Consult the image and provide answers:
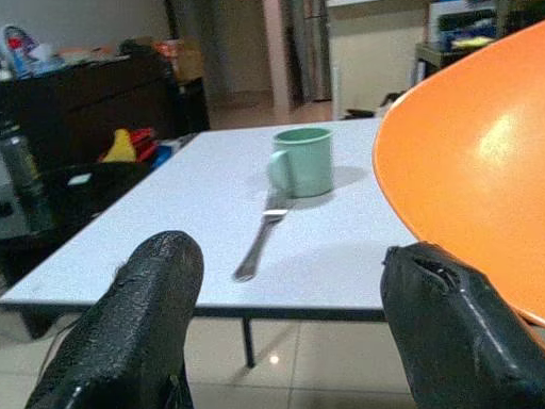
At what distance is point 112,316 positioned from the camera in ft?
0.216

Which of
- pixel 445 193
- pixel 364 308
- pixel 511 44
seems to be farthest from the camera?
pixel 364 308

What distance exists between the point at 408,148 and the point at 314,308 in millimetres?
188

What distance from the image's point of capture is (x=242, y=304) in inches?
14.88

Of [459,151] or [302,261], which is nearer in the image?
[459,151]

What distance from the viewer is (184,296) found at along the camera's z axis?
0.088m

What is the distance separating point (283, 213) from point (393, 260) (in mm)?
445

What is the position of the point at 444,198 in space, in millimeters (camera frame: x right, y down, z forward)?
(76, -2, 195)

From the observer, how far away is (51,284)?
17.87 inches

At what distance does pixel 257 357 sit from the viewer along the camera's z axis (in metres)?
1.222

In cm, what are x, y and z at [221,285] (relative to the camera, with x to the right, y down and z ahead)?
(-4.8, 7.8, 40.8)

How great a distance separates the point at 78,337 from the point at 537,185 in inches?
7.99

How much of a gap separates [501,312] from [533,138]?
7.30 inches

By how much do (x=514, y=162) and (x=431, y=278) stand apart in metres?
0.165

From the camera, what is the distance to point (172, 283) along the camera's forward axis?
7.8 cm

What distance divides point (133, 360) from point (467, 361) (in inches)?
1.94

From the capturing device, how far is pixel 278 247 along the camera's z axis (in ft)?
1.528

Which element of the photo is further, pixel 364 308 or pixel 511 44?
pixel 364 308

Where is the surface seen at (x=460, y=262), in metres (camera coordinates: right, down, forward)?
(0.034, 0.011, 0.079)

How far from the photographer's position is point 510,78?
0.244 meters

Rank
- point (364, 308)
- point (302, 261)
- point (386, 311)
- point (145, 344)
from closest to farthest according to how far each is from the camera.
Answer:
point (145, 344)
point (386, 311)
point (364, 308)
point (302, 261)

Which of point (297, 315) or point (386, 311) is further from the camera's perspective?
point (297, 315)

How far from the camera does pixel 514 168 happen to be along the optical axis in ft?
0.691
